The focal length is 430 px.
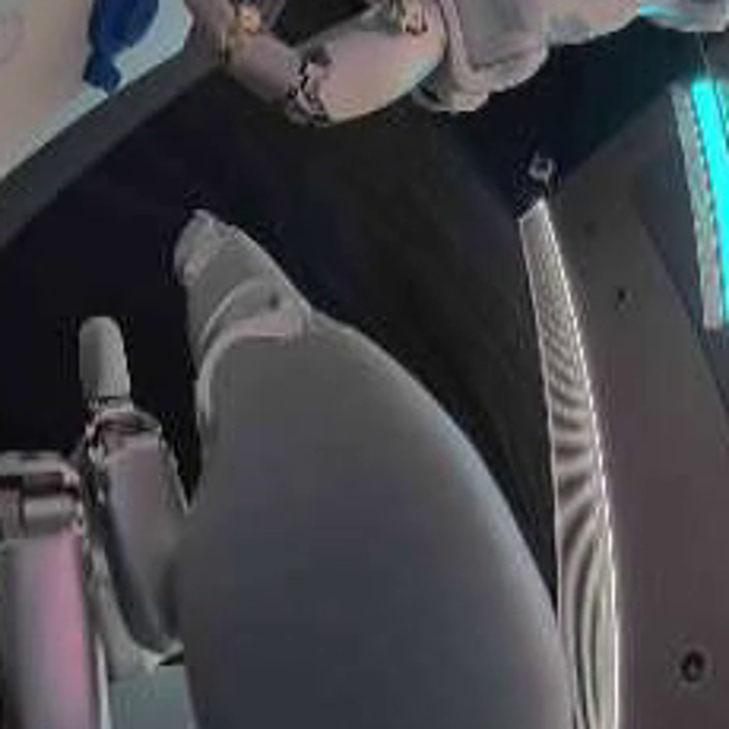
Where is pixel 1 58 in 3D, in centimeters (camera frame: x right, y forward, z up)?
(-15.8, 13.3, 12.6)

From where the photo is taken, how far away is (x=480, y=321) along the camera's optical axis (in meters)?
1.943

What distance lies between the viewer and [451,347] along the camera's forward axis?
1.625 meters

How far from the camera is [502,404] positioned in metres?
1.849

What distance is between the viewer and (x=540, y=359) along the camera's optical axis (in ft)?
8.193

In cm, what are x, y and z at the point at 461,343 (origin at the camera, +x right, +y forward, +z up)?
(38.1, 170.2, 6.7)

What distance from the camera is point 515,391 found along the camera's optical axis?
6.627ft

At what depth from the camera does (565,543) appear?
5.879 ft

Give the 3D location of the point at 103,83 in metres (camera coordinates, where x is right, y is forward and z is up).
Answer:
(-0.161, 0.226, 0.157)

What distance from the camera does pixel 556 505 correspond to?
1923 millimetres

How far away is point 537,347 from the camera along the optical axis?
2557 millimetres

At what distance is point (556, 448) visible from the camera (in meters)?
2.092
